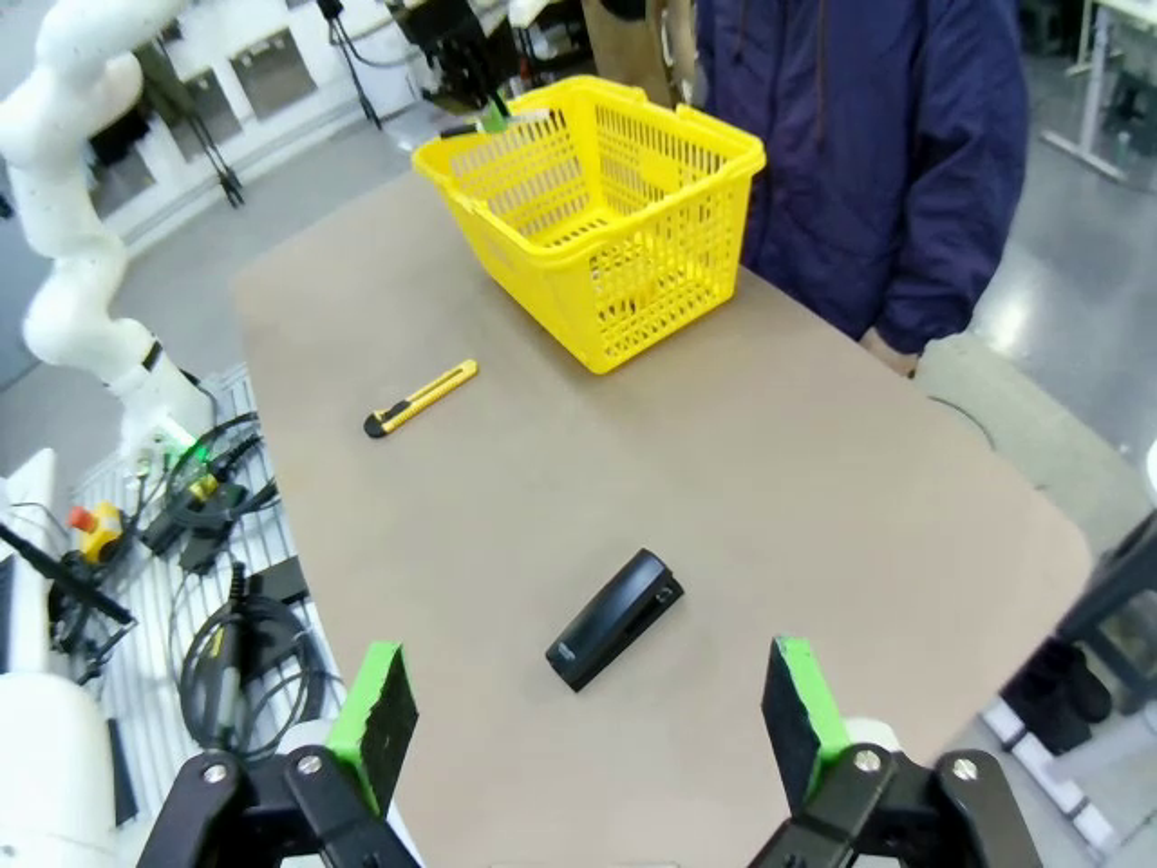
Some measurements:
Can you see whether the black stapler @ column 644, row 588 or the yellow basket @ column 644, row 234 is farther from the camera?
The yellow basket is further away.
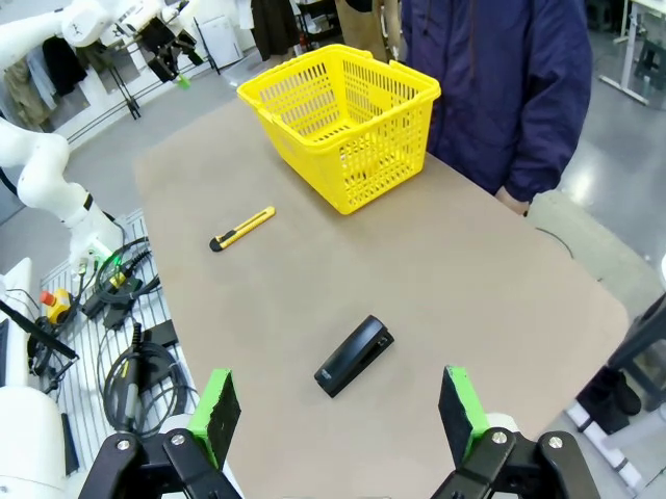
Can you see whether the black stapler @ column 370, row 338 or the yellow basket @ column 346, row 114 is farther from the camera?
The yellow basket is further away.
